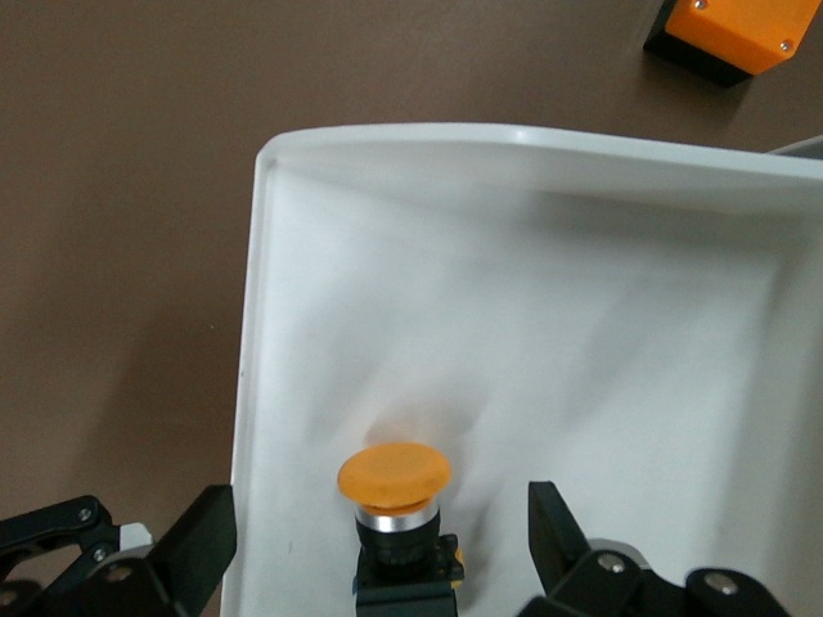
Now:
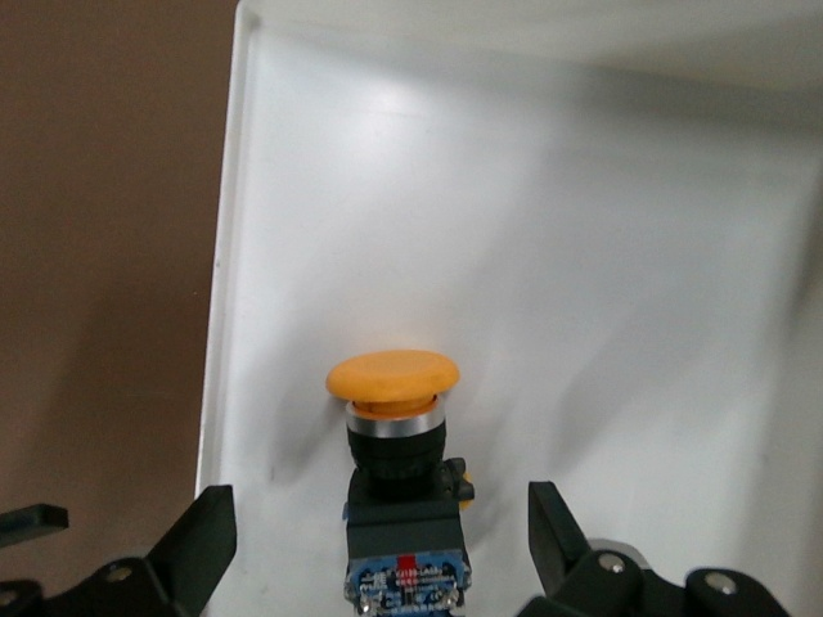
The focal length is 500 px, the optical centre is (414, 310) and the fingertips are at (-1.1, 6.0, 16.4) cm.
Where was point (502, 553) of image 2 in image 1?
[491, 609]
